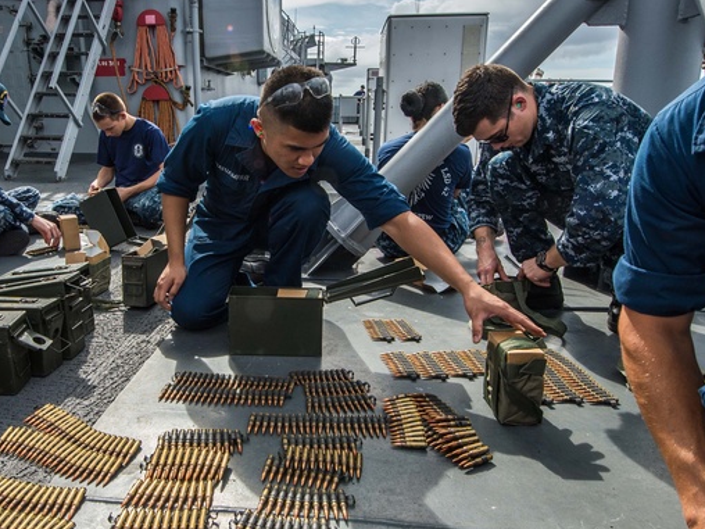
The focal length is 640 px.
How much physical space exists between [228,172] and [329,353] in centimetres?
129

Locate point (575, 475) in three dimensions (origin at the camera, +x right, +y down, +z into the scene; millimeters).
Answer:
(809, 781, 2483)

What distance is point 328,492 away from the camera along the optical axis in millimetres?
2296

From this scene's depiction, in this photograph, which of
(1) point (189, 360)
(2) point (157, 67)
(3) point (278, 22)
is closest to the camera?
(1) point (189, 360)

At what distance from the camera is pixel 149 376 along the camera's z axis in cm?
324

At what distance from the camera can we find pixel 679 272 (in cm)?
180

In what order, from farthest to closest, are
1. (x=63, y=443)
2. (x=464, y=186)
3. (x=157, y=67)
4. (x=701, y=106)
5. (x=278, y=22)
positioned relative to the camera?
1. (x=278, y=22)
2. (x=157, y=67)
3. (x=464, y=186)
4. (x=63, y=443)
5. (x=701, y=106)

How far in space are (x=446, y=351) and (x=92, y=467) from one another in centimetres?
201

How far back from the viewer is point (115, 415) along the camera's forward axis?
110 inches

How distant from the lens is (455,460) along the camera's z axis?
99.5 inches

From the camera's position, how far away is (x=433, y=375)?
10.9 feet

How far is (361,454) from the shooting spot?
254 cm

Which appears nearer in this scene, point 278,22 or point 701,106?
point 701,106

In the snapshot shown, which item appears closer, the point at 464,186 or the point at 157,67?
the point at 464,186

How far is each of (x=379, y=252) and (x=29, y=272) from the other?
3.29 metres

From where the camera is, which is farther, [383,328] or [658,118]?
[383,328]

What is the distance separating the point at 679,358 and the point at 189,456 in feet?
5.65

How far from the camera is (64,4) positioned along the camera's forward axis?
9.89m

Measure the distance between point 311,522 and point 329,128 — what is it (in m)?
1.97

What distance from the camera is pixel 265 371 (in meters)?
3.39

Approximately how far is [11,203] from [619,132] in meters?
4.69

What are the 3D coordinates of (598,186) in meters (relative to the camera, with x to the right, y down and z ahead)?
(1.36, -0.44, 3.77)

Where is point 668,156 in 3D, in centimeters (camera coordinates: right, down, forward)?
(84, -29, 183)
